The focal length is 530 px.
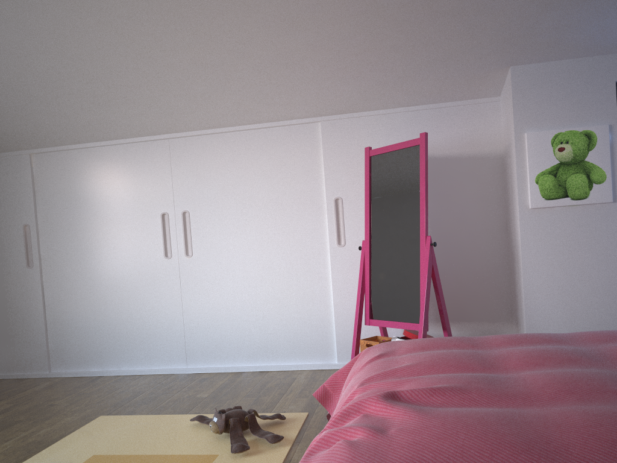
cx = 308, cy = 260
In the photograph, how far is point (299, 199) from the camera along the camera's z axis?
12.4 feet

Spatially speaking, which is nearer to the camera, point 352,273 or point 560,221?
point 560,221

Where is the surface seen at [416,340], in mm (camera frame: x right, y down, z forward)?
(453, 335, 2233)

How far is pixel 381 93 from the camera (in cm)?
339

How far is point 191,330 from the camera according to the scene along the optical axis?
3952 millimetres

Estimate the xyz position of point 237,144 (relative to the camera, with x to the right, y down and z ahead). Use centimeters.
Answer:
(-51, -83, 383)

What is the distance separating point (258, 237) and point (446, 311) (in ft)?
4.74

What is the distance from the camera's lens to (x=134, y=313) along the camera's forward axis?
13.2ft

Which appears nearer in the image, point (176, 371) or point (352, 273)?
point (352, 273)

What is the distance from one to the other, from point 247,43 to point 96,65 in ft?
2.87

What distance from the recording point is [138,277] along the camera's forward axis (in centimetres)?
401

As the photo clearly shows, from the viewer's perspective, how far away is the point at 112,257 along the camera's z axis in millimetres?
4035

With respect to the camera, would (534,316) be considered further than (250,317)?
No

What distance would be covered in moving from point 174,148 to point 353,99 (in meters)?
1.37

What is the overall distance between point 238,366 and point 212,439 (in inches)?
53.8

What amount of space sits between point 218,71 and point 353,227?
134 cm

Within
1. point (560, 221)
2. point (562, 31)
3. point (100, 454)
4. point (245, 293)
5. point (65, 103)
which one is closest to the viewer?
point (100, 454)

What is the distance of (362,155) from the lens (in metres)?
3.66

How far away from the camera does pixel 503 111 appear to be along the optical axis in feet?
11.2

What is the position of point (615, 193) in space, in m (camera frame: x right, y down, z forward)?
(1.76, -0.38, 3.06)

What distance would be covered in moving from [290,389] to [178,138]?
1978 millimetres

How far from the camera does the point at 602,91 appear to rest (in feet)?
9.99

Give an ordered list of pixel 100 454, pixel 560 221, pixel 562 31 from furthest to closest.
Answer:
1. pixel 560 221
2. pixel 562 31
3. pixel 100 454
